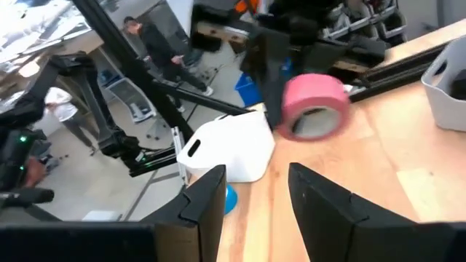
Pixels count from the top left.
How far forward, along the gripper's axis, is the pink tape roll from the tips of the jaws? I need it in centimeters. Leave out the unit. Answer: 7.8
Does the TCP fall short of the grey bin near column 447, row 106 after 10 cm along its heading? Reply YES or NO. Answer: YES
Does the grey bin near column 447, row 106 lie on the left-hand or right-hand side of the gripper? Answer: right
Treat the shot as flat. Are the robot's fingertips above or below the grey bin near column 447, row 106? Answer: below
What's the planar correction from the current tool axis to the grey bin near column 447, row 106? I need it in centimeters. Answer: right by 28.0, down by 2.3
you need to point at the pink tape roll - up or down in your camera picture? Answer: up
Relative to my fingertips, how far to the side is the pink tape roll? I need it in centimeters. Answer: right by 5.1
